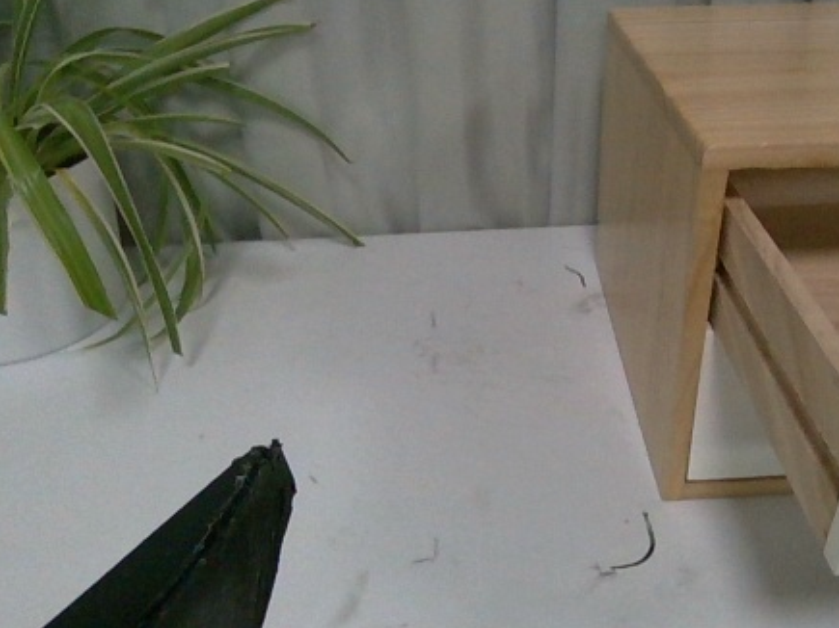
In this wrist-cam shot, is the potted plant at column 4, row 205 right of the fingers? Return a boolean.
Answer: false
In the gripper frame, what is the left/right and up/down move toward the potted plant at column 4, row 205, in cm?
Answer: Go 29.4 centimeters to the left and 11.5 centimeters down.
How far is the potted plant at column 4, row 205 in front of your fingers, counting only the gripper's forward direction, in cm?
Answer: 31.7 centimeters along the approach axis.
